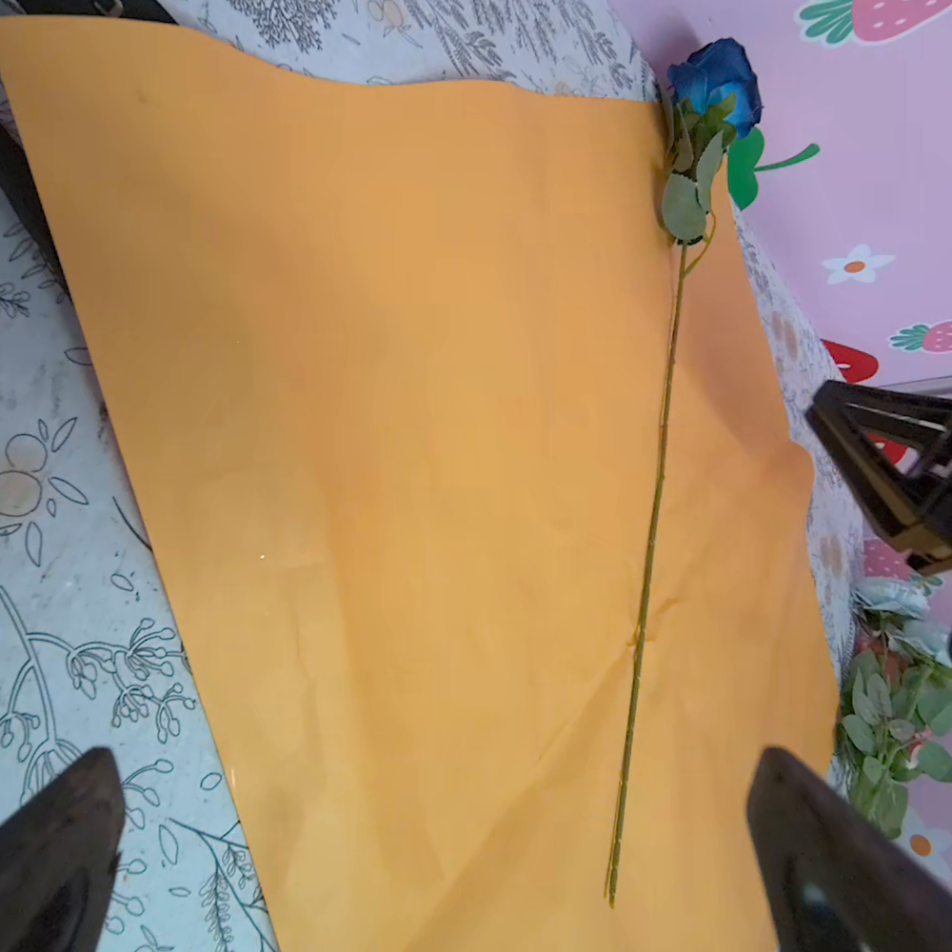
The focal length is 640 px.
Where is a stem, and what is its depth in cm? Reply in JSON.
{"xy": [685, 247], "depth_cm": 45.0}
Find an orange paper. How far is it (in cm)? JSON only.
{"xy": [374, 274], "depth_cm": 25.2}
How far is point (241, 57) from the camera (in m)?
0.21
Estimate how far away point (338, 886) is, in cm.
21.1
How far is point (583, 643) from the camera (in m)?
0.33
